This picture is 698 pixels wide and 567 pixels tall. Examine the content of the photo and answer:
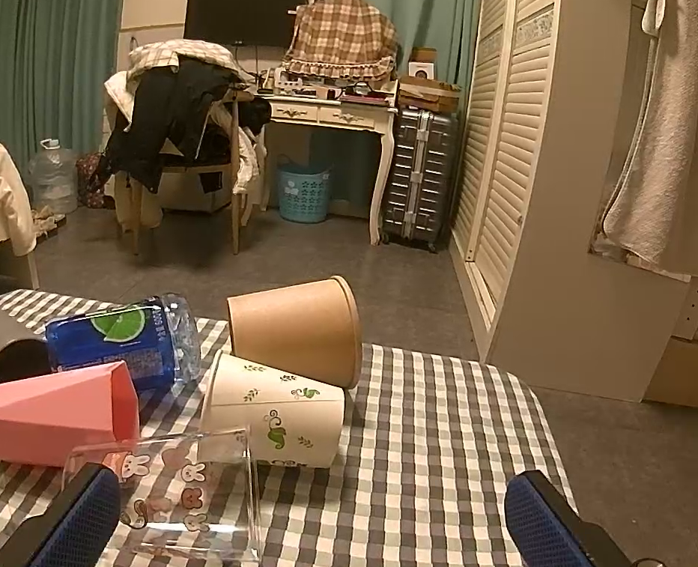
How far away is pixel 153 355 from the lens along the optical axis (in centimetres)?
28.7

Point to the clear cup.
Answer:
(191, 493)

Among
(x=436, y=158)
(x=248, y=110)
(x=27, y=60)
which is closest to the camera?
(x=248, y=110)

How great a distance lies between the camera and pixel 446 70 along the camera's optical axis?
2.368 metres

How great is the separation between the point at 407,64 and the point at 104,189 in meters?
1.886

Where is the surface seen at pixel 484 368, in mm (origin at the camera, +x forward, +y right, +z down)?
(414, 127, 77)

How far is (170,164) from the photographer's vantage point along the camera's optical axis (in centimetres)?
171.8

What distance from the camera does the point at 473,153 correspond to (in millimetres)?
2139

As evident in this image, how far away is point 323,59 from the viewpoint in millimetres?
2274

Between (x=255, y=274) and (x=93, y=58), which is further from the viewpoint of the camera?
(x=93, y=58)

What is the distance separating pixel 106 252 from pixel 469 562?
2.035 meters

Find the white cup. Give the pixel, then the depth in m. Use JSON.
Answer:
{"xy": [274, 413], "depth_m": 0.244}

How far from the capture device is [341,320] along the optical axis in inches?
12.37

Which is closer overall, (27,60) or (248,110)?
(248,110)

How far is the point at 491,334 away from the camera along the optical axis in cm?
129.2

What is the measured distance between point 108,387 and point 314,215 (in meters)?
2.360

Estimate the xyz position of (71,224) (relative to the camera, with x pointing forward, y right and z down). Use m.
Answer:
(2.186, -1.499, -0.363)

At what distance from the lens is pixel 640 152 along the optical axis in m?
1.002

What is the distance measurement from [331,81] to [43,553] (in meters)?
2.474

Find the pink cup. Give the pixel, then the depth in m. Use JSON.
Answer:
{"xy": [61, 413], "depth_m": 0.208}
